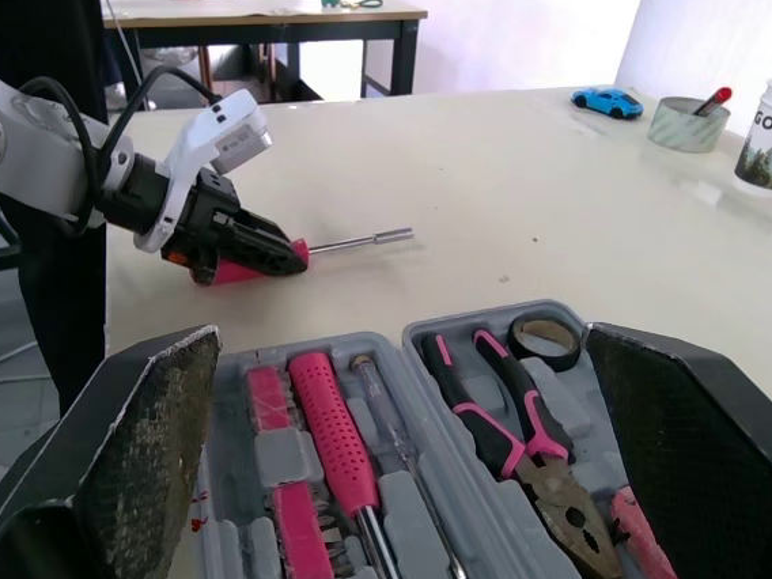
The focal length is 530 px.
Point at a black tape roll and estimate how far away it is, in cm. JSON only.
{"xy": [538, 324], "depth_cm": 33.9}
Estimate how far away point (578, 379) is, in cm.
31.3
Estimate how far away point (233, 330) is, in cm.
34.9
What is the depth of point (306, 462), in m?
0.251
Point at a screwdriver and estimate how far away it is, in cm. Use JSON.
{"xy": [231, 272], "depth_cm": 38.5}
